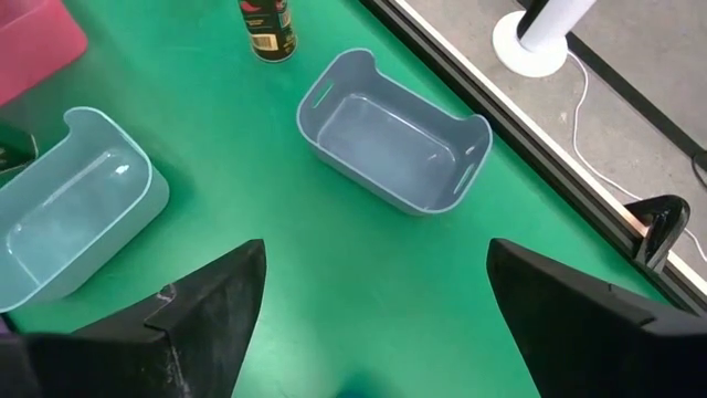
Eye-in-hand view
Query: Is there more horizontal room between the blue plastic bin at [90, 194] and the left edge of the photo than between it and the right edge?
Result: no
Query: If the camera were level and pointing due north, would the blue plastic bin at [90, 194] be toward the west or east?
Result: west
